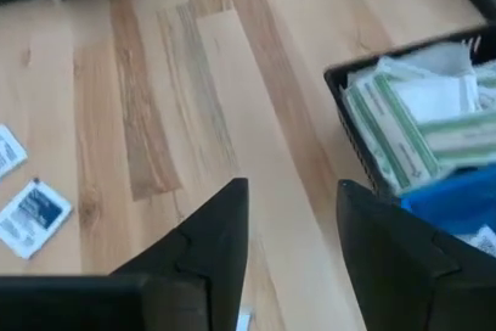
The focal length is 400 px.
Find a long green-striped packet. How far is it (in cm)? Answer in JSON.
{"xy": [372, 99], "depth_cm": 28.8}
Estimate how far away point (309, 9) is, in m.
0.410
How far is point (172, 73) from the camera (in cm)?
37.8
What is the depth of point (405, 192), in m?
0.244
